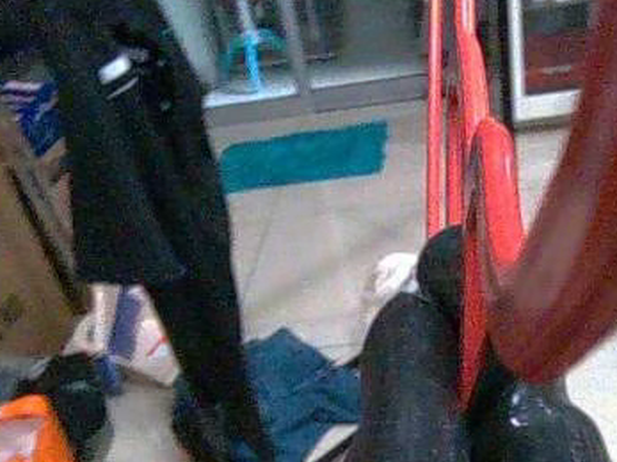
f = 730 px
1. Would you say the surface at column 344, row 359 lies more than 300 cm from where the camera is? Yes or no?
no
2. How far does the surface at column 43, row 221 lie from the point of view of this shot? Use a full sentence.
In this image, the depth of the surface at column 43, row 221 is roughly 140.2 cm.
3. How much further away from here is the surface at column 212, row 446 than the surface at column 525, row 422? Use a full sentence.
Relative to the surface at column 525, row 422, the surface at column 212, row 446 is further back by 97.4 cm.
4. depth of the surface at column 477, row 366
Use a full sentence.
The camera sees the surface at column 477, row 366 at a depth of 7.0 cm.
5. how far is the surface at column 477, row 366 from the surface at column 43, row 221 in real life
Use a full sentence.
Taking depth into account, the surface at column 43, row 221 and the surface at column 477, row 366 are 142.1 cm apart.
